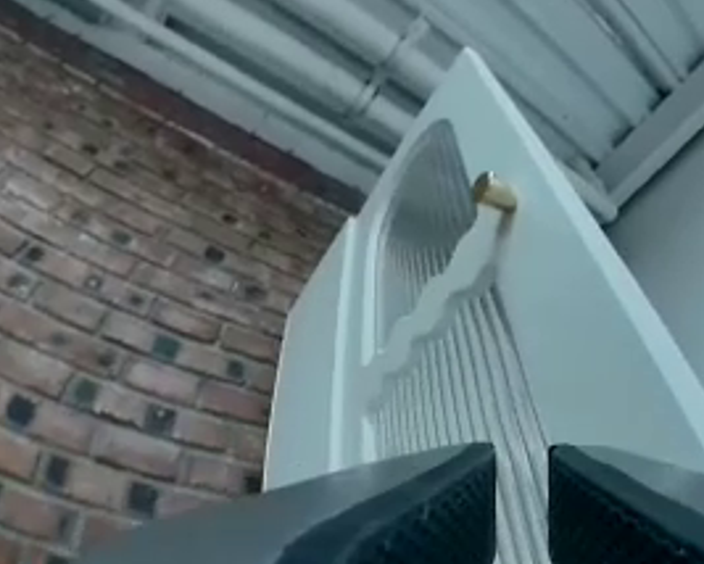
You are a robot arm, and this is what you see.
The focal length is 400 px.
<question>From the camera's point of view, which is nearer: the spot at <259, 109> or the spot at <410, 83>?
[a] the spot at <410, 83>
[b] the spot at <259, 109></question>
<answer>[a] the spot at <410, 83></answer>
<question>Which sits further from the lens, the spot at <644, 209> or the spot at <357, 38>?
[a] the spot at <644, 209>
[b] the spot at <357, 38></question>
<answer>[a] the spot at <644, 209></answer>
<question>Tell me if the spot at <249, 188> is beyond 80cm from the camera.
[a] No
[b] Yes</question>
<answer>[b] Yes</answer>
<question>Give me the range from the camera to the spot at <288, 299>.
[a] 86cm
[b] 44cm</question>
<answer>[a] 86cm</answer>
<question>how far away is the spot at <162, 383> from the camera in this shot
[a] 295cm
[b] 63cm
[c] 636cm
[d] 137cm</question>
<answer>[b] 63cm</answer>
